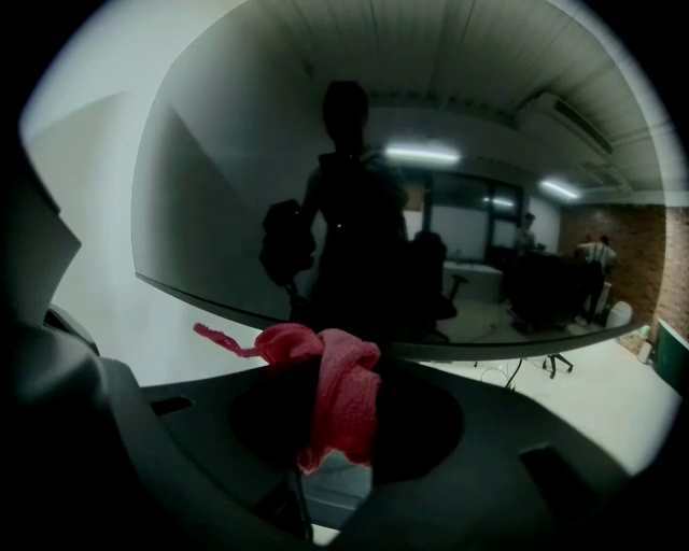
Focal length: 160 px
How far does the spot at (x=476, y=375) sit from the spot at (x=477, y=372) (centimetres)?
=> 3.7
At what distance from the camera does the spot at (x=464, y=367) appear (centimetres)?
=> 114.5
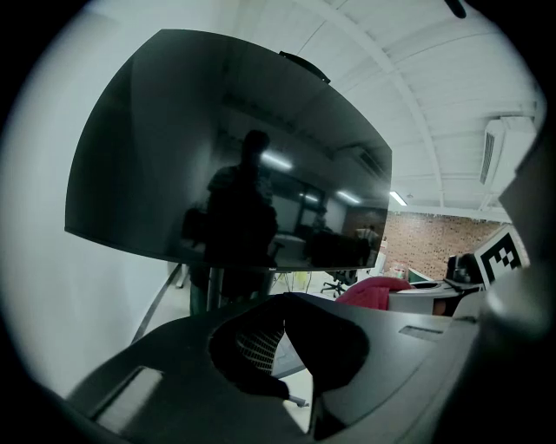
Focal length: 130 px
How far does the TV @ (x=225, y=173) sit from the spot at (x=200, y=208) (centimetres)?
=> 9.6
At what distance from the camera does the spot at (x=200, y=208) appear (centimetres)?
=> 26.1
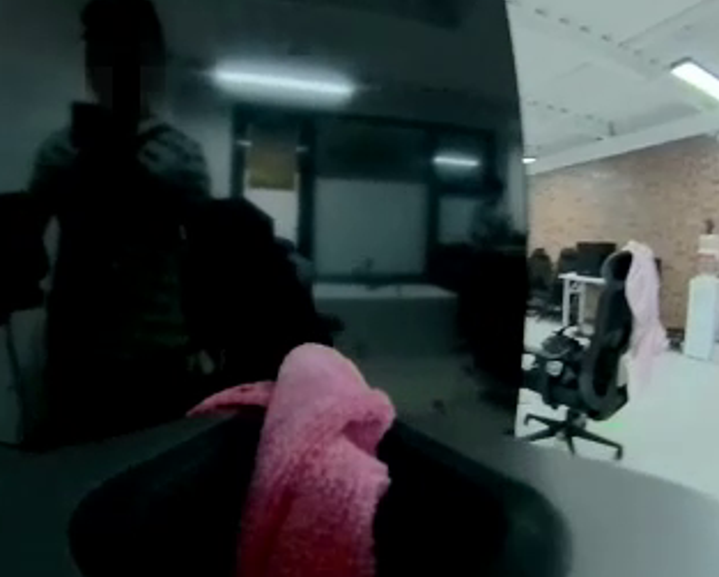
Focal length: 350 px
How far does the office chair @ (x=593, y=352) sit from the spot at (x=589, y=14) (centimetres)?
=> 233.9
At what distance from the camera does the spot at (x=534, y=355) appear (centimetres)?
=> 178.2
